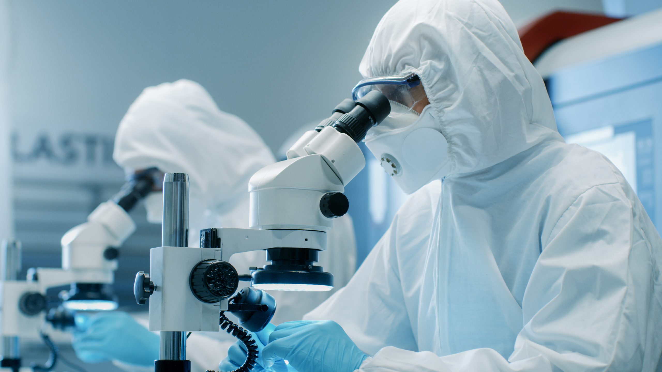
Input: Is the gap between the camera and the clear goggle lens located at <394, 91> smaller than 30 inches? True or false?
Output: False.
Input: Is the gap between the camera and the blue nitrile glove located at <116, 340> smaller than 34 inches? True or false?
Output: False.
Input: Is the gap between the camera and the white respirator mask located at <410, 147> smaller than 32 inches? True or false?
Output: False.
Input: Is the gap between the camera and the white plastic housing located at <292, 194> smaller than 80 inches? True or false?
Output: True.
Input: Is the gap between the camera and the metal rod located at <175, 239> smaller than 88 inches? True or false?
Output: True.
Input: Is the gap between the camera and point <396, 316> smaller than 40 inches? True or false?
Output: False.
